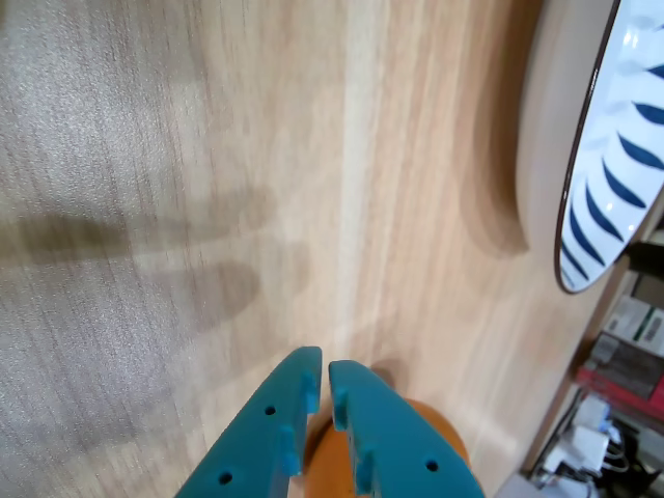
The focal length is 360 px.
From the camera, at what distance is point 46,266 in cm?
9.7

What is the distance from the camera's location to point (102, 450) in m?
0.128

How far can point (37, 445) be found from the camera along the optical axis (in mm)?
114

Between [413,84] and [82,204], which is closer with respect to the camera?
[82,204]

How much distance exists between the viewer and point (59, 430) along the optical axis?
4.58 inches

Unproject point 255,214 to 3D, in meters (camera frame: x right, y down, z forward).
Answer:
(-0.017, -0.021, 0.130)

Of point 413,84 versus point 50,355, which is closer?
point 50,355

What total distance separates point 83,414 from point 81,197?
72mm

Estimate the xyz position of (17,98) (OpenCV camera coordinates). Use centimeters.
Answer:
(-6.5, -4.0, 8.1)

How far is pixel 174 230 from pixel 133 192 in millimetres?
17

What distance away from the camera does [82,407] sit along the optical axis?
0.387 ft

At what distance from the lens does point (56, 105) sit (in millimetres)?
86

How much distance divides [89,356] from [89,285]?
2.4 centimetres

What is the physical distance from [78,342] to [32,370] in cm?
1.4

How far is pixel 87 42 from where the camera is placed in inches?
3.34

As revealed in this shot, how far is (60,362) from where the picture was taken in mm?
109

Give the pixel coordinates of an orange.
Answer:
(440, 423)

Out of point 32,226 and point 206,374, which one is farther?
point 206,374
